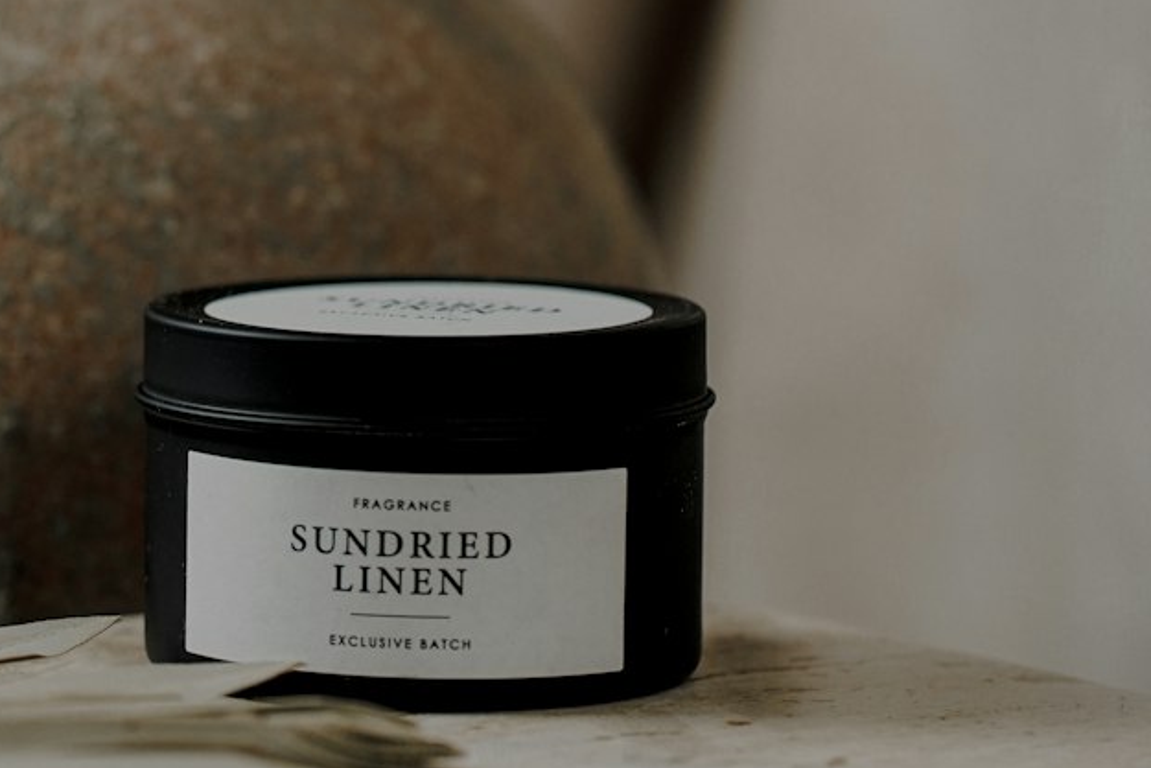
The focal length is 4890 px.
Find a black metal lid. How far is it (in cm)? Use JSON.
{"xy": [422, 349], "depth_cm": 68.6}
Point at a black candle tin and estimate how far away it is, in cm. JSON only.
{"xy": [428, 485], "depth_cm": 68.9}
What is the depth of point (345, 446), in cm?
69.1
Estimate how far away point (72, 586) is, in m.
0.751
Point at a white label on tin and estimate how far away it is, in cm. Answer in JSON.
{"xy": [431, 308], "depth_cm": 72.0}
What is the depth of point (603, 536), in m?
0.697
